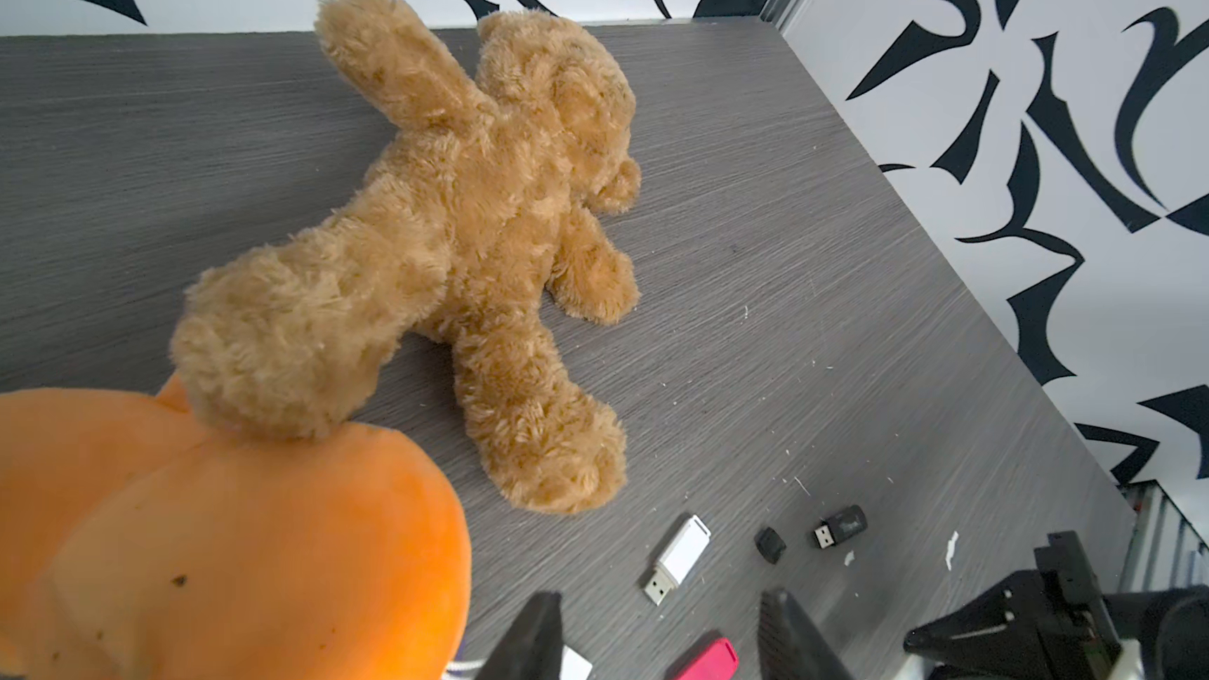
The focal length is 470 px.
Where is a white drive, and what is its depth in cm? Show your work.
Position in the image: (677, 558)
Edge pixels: (650, 599), (702, 521)
Span in pixels = sqrt((702 - 650)**2 + (599 - 521)**2) = 94 px
Real span ~ 5.4 cm
Distance = focal length * real span / span in pixels = 470 * 5.4 / 94 = 27.0 cm
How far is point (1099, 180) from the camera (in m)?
0.505
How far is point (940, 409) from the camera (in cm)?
46.3
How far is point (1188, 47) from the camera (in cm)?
43.0
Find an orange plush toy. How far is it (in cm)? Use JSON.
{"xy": [207, 569], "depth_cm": 13.4}
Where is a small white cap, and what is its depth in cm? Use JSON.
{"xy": [576, 671], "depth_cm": 24.0}
